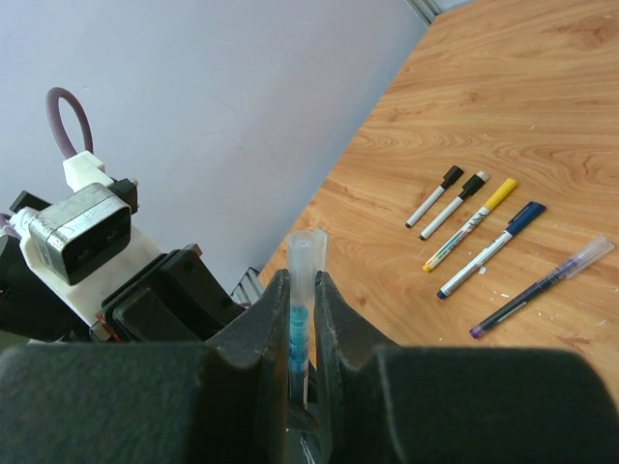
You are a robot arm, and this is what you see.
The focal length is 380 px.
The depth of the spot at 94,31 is 66.4 centimetres.
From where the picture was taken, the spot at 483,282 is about 38.9 centimetres away.
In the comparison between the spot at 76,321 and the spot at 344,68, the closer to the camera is the spot at 76,321.
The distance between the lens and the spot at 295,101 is 82.2 centimetres.
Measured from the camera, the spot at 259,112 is 80.1 centimetres away.
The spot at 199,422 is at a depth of 3.6 centimetres.
